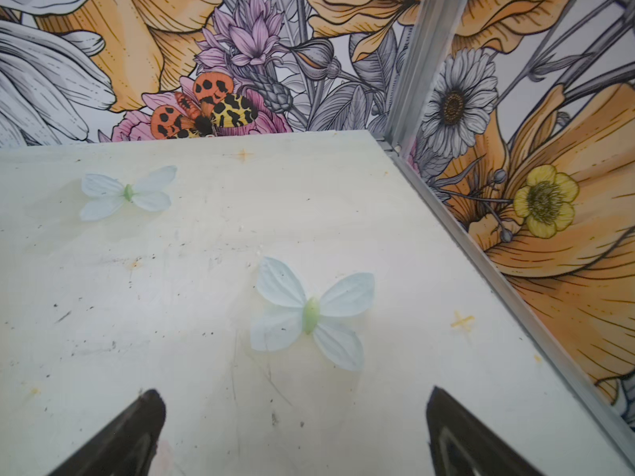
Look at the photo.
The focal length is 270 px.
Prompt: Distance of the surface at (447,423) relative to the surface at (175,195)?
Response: 306 mm.

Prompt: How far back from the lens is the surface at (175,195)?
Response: 290 mm.

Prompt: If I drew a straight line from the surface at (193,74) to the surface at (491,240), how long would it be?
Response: 427 mm.

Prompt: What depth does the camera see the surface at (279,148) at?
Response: 378 mm.

